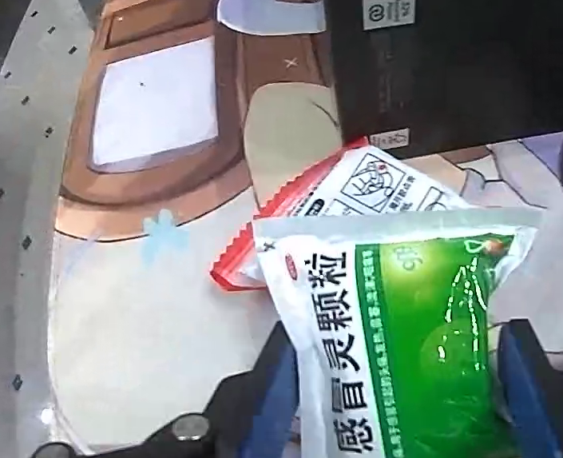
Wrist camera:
1. What distance is there between the spot at pixel (392, 301) and the spot at pixel (337, 185) (m)? Return JSON.
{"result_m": 0.038}
2. The spot at pixel (98, 62) closer than 0.5 metres to the lens? Return JSON.
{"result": true}
3. Checking: how far is the table mat at pixel (151, 313) from the spot at pixel (1, 181) (m)? Return JSON.
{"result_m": 0.135}
